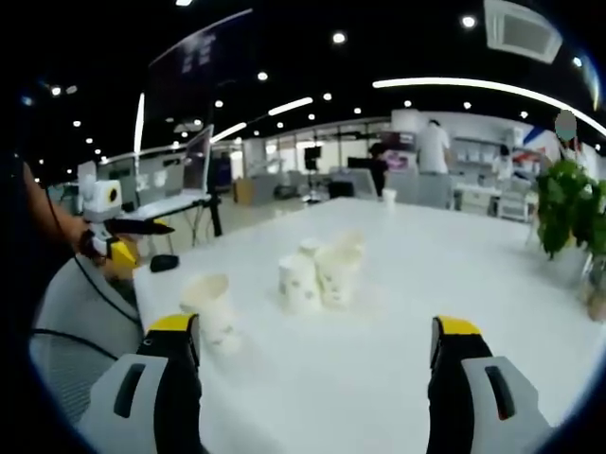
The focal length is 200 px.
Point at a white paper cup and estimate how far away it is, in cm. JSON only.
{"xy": [299, 288], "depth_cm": 28.0}
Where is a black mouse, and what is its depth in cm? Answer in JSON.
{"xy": [163, 262], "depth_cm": 43.0}
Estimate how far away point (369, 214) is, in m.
0.874
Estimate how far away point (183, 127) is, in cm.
414.8
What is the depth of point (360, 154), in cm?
552.9
